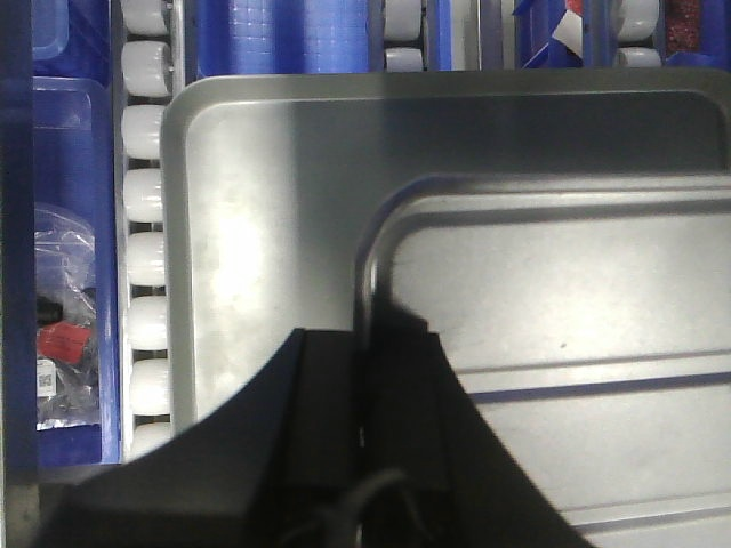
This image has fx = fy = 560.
Find the distance between the spot at pixel [456, 449] and the spot at pixel [289, 351]. Use cm.
3.9
how far is the spot at pixel [616, 335] from the spot at pixel [327, 351] in real life
Use cm.
7.4
Camera-to-spot at pixel [327, 351] range? Use cm.
10.7
Hey, which is nearer the camera, the spot at pixel [289, 351] or the spot at pixel [242, 99]?
spot at pixel [289, 351]
Is the spot at pixel [616, 335] further away from the camera than the spot at pixel [456, 449]? Yes or no?
Yes
From this vantage point, how far off is the spot at pixel [486, 348]? Use cm.
13.0
Any idea how far the spot at pixel [242, 99] is from the spot at pixel [716, 453]? Use cm.
26.2
how far away is the spot at pixel [716, 453] from the camera in this shot
Use cm.
14.4
